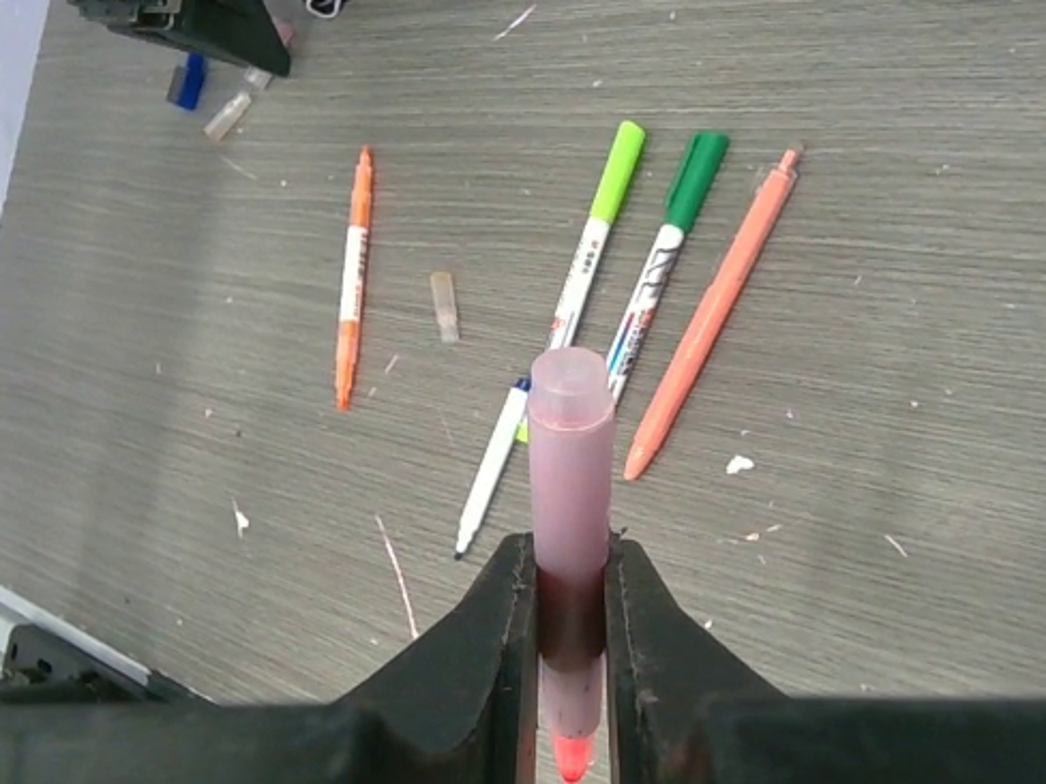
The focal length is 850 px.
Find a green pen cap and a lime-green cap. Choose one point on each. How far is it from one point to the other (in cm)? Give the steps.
Green pen cap: pixel (704, 155), depth ≈ 33.6 cm
Lime-green cap: pixel (626, 144), depth ≈ 35.0 cm
Offset across the image ≈ 3.2 cm
Depth offset = 35.0 - 33.6 = 1.4 cm
Straight-line distance = √(offset across the image² + depth offset²) = √(3.2² + 1.4²) = 3.5 cm
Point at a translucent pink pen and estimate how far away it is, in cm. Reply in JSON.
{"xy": [571, 395], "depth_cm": 10.6}
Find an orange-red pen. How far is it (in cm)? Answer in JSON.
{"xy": [361, 213], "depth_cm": 42.7}
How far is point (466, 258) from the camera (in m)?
0.400
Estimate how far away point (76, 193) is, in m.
0.564
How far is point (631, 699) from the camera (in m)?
0.079
